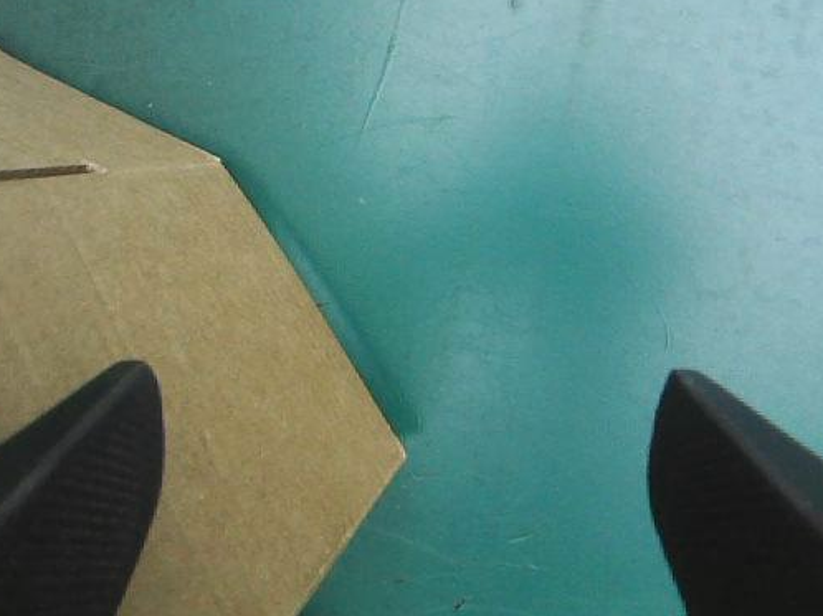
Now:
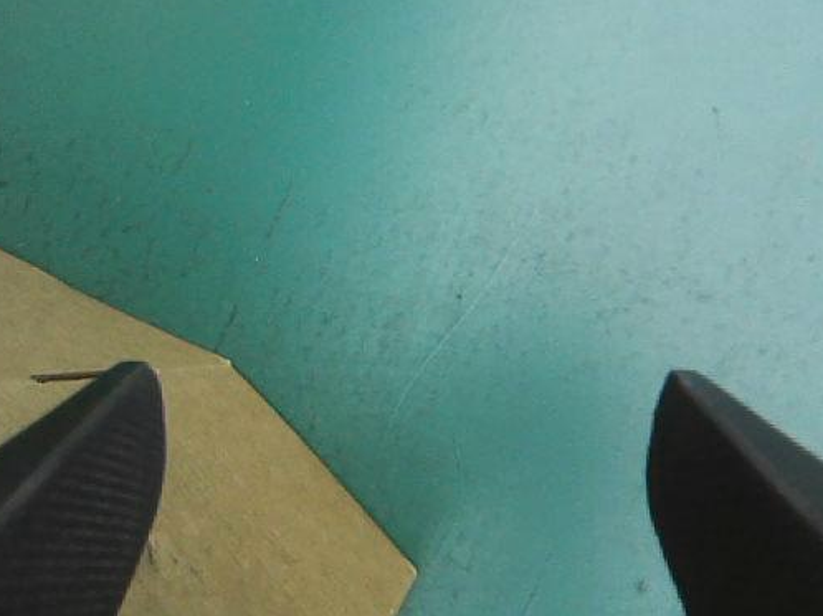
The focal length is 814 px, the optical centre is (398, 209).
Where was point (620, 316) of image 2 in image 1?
out of view
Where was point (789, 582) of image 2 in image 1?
on the gripper
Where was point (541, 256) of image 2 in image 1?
out of view
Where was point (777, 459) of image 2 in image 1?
on the gripper
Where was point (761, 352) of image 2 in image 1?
out of view
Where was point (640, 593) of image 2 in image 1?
[520, 2]
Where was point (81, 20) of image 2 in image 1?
out of view
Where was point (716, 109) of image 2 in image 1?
out of view
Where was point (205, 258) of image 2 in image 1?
out of view
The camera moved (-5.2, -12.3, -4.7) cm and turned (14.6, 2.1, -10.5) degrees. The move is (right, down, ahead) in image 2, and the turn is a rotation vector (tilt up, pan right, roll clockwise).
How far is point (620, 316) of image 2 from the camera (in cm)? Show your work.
In image 1: out of view, so can't triangulate
Depth by eye: about 29.6 cm
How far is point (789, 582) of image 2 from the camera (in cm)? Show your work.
In image 1: it moves with the camera, so can't triangulate
Depth by eye: about 8.3 cm
